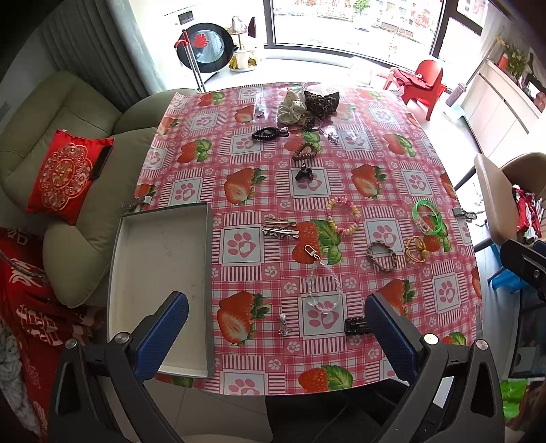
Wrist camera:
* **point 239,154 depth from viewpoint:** 43.8 cm
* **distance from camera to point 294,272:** 33.2 cm
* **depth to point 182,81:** 99.4 cm
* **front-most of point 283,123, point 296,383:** Point 296,383
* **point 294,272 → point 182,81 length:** 137.8 cm
